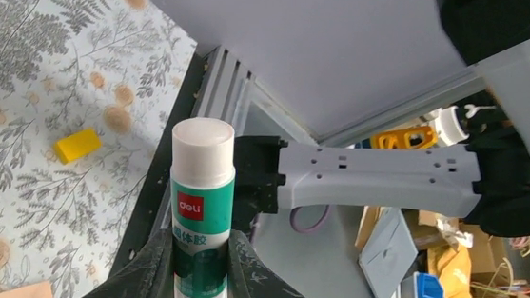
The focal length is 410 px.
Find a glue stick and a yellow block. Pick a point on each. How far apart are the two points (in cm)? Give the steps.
Glue stick: at (202, 169), depth ≈ 11.4 cm
Yellow block: at (78, 145), depth ≈ 45.6 cm
Offset across the image ≈ 14.7 cm
Depth offset = 45.6 - 11.4 = 34.2 cm
Straight-line distance = √(offset across the image² + depth offset²) = √(14.7² + 34.2²) = 37.2 cm
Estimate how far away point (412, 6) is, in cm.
59.4
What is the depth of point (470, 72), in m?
0.652
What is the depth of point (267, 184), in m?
0.423
